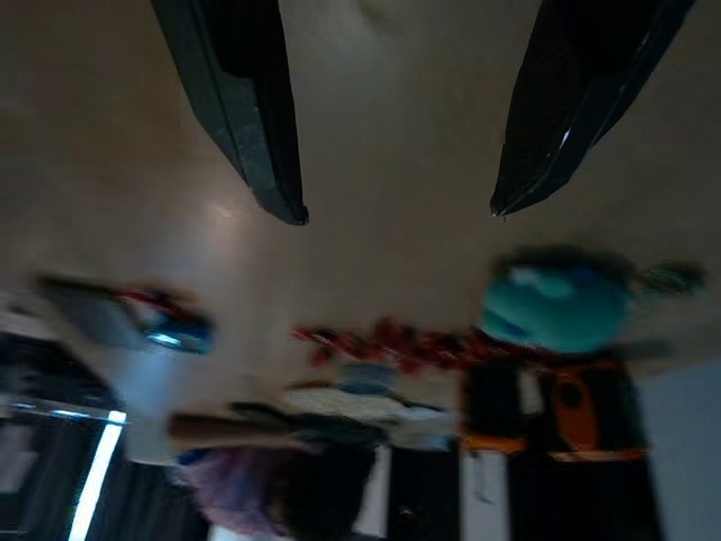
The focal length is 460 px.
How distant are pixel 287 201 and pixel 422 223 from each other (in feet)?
0.64

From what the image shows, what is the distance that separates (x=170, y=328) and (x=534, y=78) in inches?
17.53

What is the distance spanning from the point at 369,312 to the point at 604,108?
1.150 ft

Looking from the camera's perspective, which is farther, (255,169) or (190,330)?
(190,330)

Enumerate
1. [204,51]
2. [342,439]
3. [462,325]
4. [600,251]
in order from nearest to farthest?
[204,51] < [600,251] < [462,325] < [342,439]

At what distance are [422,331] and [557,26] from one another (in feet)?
1.25

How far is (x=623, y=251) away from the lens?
11.34 inches

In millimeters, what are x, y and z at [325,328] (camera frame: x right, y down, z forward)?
(-35, 57, 454)

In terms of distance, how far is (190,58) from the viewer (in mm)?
65

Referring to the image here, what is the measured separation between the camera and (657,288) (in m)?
0.32

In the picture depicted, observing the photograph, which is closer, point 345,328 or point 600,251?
point 600,251

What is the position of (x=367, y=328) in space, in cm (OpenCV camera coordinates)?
(0.6, 5.6, 44.7)

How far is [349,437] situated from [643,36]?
3.056 feet

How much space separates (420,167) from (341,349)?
29.7 cm

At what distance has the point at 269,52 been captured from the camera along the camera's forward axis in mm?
72

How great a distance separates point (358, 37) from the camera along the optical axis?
172 mm

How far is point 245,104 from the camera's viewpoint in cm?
6.9

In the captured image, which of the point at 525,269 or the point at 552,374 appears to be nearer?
the point at 525,269

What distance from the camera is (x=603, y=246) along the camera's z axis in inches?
11.20

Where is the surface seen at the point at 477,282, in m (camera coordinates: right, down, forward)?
(0.086, 0.009, 0.338)

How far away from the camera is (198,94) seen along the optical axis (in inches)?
2.71

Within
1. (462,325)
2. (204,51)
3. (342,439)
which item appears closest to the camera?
(204,51)

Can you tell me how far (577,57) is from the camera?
0.07 meters
